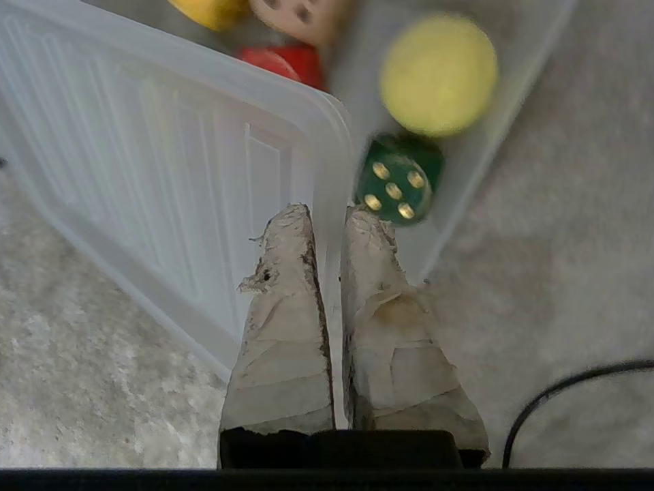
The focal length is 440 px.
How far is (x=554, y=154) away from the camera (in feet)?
1.052

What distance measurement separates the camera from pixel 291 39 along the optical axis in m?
0.289

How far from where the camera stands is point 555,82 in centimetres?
30.4

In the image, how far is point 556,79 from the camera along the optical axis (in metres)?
0.303

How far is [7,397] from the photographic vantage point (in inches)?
24.34

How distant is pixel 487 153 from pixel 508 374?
0.194 m

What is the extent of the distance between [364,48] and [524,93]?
11.2cm

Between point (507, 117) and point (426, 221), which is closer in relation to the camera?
point (507, 117)

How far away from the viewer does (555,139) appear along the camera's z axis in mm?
317

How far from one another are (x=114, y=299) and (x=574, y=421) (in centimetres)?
46.9

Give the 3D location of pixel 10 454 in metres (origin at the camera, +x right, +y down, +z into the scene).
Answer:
(-0.526, 0.348, 0.683)

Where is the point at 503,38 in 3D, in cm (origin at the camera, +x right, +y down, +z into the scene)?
(11.3, -13.4, 29.6)

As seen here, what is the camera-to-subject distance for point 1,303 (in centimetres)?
53.5

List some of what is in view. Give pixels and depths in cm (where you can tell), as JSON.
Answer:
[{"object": "yellow die", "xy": [207, 9]}, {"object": "red die", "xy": [286, 61], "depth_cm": 28.4}, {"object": "clear box", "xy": [462, 198]}, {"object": "black cable", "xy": [583, 376]}, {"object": "flat ribbed lid", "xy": [149, 171]}, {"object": "tan die", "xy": [299, 16]}]

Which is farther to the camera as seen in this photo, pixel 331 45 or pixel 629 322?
pixel 629 322

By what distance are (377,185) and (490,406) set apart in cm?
24.4

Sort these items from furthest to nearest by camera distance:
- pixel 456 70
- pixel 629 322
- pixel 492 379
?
pixel 492 379 → pixel 629 322 → pixel 456 70

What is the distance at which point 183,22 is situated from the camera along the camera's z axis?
331mm
